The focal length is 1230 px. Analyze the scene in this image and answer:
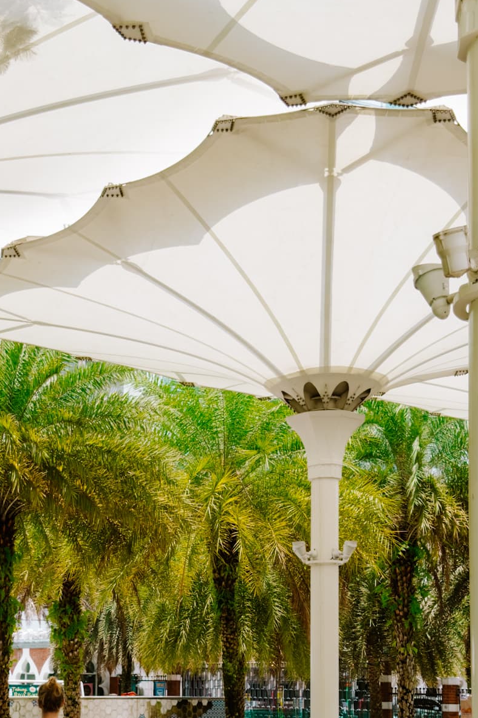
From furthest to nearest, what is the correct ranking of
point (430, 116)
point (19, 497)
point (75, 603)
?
point (75, 603) → point (19, 497) → point (430, 116)

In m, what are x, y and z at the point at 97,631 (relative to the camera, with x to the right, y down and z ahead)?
(-5.20, 10.00, 45.07)

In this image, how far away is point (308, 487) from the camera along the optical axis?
25.1 meters

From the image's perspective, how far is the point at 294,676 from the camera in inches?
1079

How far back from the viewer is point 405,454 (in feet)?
89.1

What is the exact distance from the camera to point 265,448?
2543 centimetres

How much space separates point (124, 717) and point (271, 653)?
7042 mm

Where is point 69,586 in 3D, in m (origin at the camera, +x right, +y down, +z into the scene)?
(-3.36, 4.50, 24.29)

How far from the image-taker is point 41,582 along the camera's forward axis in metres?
24.0

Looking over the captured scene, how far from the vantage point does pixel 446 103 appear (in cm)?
1287

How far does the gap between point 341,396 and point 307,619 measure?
980 cm

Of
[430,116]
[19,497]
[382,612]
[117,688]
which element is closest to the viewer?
[430,116]

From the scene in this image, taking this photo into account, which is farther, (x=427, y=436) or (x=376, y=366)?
(x=427, y=436)

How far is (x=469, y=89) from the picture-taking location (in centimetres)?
578

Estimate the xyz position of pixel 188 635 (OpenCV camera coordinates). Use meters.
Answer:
(-1.12, 6.11, 27.23)

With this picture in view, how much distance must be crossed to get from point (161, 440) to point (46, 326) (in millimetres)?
6875

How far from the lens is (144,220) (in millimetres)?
13843

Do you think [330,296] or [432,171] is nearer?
[432,171]

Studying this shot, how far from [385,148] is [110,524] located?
31.3ft

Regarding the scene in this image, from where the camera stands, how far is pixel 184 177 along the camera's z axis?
507 inches

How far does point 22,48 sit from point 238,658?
1613 cm

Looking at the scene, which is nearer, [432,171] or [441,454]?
[432,171]

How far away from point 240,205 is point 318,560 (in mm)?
4665
